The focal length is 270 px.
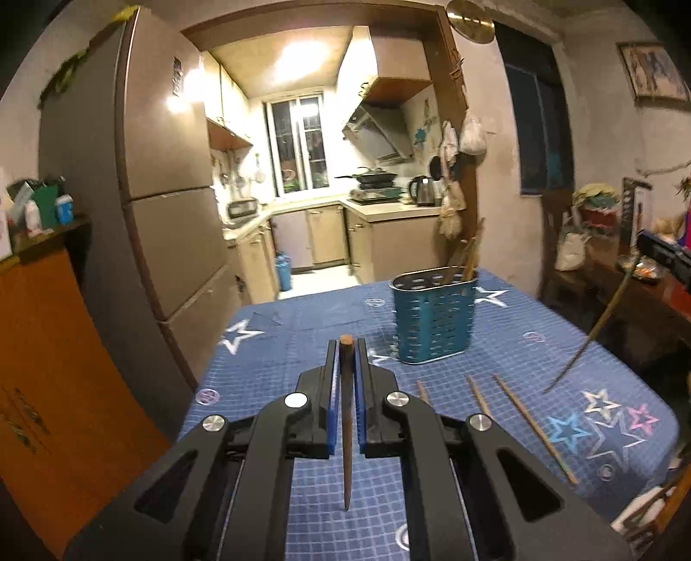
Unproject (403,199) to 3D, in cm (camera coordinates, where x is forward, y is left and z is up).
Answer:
(190.9, -42.2, 65.6)

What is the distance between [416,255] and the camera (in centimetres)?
167.6

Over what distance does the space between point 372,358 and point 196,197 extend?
2.776 feet

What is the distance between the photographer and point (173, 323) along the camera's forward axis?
643 millimetres

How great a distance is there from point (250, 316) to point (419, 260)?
127.7 centimetres

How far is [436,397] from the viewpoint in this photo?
351 mm

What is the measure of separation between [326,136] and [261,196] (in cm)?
115.4

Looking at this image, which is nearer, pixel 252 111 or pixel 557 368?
pixel 557 368

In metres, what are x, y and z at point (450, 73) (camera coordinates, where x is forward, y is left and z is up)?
(1.021, -0.566, 1.165)

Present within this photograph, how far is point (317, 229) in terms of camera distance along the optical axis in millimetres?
2933

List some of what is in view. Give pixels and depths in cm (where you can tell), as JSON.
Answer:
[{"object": "tall fridge", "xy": [168, 194], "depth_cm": 64.9}, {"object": "blue perforated utensil holder", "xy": [434, 317], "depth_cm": 40.5}, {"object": "dark wooden chopstick", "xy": [346, 432]}, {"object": "orange cabinet", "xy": [52, 367]}, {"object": "blue tablecloth", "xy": [302, 345], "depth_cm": 52.8}]

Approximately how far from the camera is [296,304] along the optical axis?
2.346 feet

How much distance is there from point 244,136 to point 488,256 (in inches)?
100.83

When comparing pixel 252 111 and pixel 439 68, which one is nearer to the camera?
pixel 439 68

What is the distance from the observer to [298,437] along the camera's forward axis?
0.067 metres

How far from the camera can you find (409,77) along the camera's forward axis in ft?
4.063

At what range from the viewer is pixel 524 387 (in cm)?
32.1
